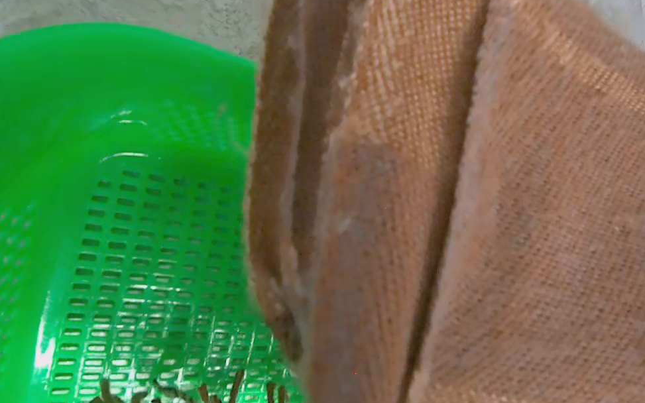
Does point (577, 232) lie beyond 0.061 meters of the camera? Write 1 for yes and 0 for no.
1
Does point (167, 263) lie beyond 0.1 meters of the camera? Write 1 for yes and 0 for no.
1
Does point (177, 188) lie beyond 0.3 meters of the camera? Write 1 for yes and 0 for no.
0
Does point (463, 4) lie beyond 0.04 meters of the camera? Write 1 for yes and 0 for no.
1
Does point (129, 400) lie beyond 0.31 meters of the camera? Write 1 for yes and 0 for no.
0
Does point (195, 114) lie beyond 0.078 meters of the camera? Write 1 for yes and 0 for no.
1
